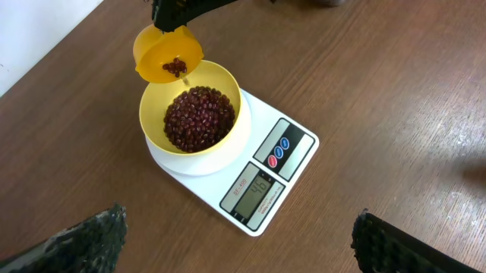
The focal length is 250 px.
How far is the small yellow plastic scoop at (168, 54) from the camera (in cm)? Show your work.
Real size ≈ 6.4 cm
Edge pixels: (134, 54), (203, 54)
Size in the image = 203 - 134 = 69 px
Depth = focal length · real size / size in the image = 250 · 6.4 / 69 = 23.2 cm
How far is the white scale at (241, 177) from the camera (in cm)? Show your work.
Real size ≈ 15.1 cm
Edge pixels: (198, 196), (261, 101)
Size in the image = √((261 - 198)² + (196 - 101)²) = 114 px
Depth = focal length · real size / size in the image = 250 · 15.1 / 114 = 33.1 cm
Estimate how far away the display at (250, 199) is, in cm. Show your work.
Real size ≈ 5.1 cm
Edge pixels: (240, 214), (264, 180)
Size in the image = √((264 - 240)² + (214 - 180)²) = 42 px
Depth = focal length · real size / size in the image = 250 · 5.1 / 42 = 30.4 cm
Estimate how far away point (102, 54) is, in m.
0.427
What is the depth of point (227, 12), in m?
0.429
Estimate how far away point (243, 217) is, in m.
0.300
